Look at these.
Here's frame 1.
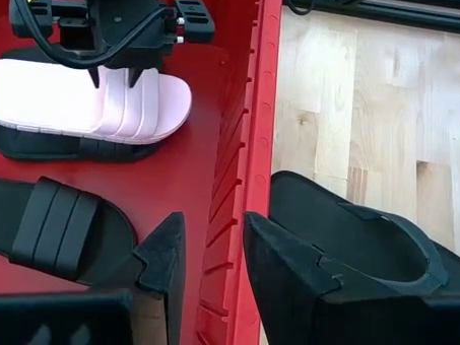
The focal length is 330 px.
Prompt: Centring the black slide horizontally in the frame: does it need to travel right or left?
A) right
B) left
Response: A

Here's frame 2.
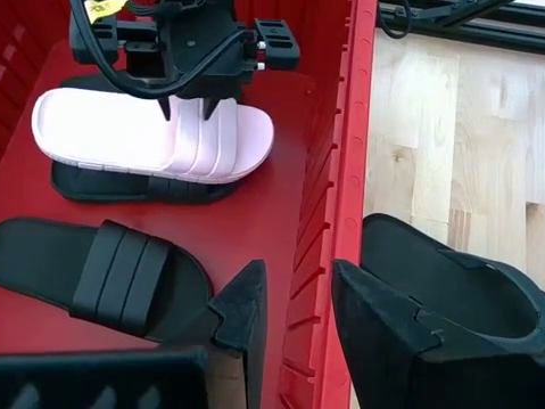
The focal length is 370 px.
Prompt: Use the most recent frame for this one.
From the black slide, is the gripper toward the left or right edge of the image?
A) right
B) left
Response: A

